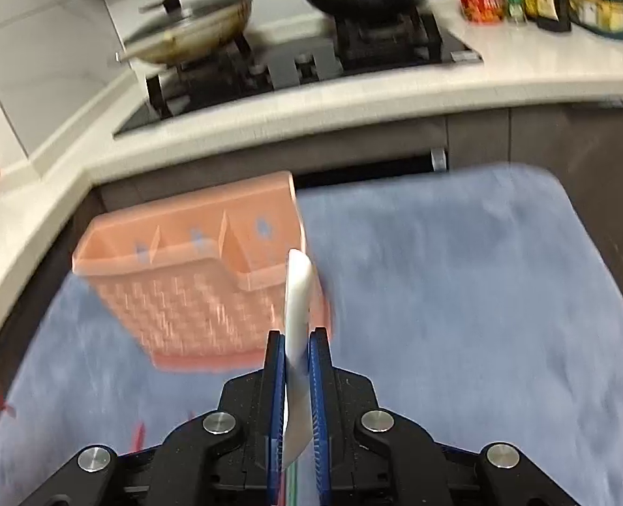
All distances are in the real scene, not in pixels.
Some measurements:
The segment joining pixel column 17, row 112 and pixel column 525, row 19 has a length of 1222 millimeters.
Out of pixel column 561, row 193 and pixel column 17, row 112, closest to the camera is pixel column 561, row 193.
Looking through the camera, pixel column 368, row 17 is about 733 millimeters away.
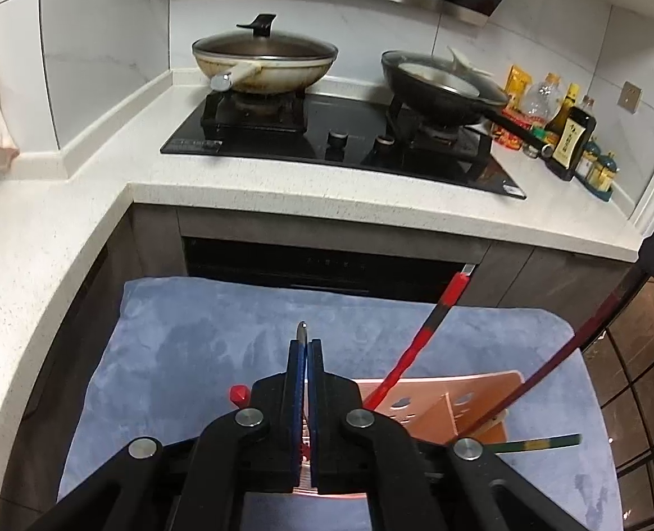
The segment joining pixel column 552, row 303 and pixel column 436, row 94 has a length of 614 millimeters.
Out of pixel column 199, row 415 and pixel column 176, row 292, closest to the camera is pixel column 199, row 415.
Looking through the camera, pixel column 227, row 232 is about 587 millimeters away.
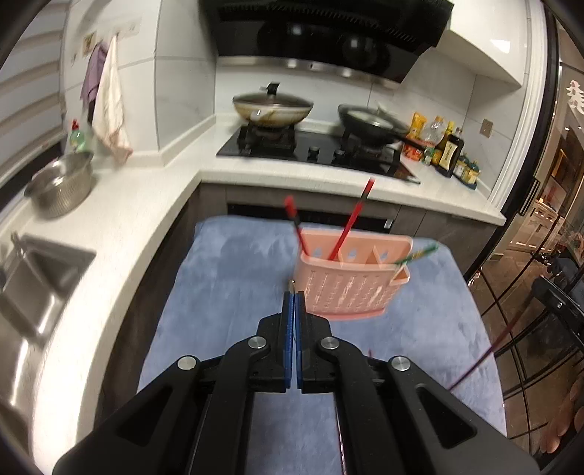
The segment joining pixel column 399, row 174 and pixel column 459, row 318 has a length of 576 millimeters.
Out of pixel column 399, row 174 and pixel column 112, row 237, closest to the camera is pixel column 112, row 237.
Looking through the camera, pixel column 459, row 318 is about 391 millimeters away.
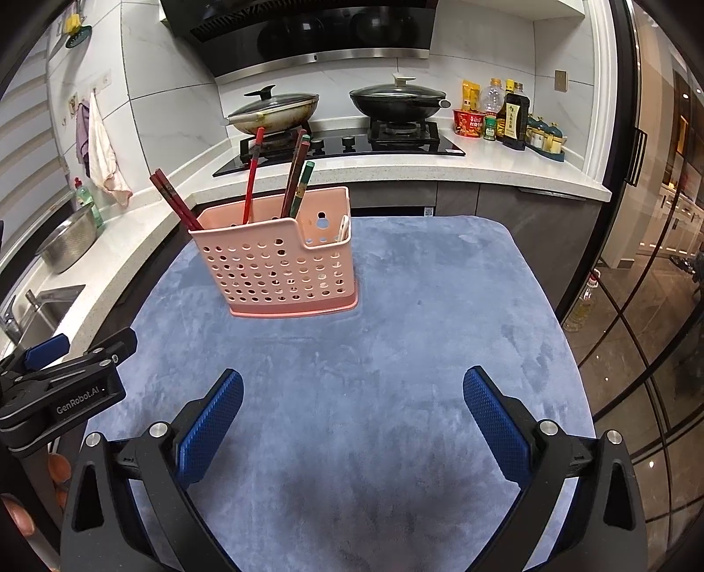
The segment joining pixel column 205, row 297 and pixel column 146, row 176 has a length of 565 millimeters.
Out of pixel column 272, row 405 and pixel column 205, row 199, closest to the camera is pixel column 272, row 405.
Looking through the camera, pixel column 320, row 148 is about 704 millimeters away.
